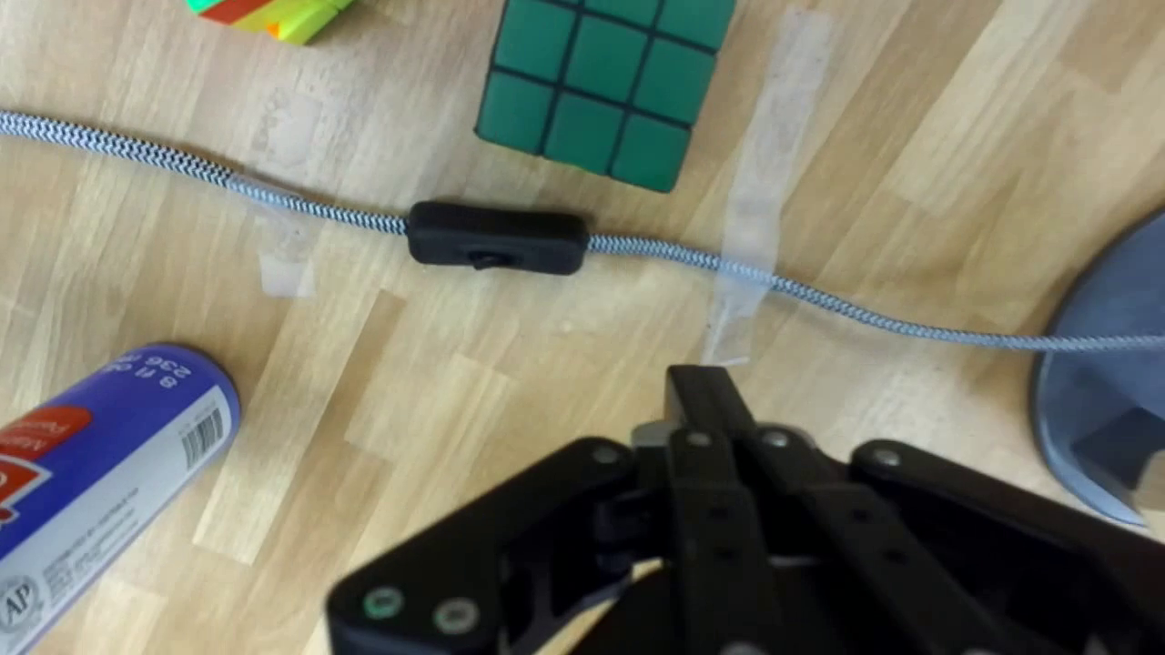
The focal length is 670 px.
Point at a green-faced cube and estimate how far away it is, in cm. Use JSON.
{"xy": [601, 82], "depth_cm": 16.8}
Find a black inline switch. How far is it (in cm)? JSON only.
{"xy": [496, 238], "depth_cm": 21.6}
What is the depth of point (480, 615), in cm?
8.6
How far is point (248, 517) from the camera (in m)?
0.270
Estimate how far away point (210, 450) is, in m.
0.231
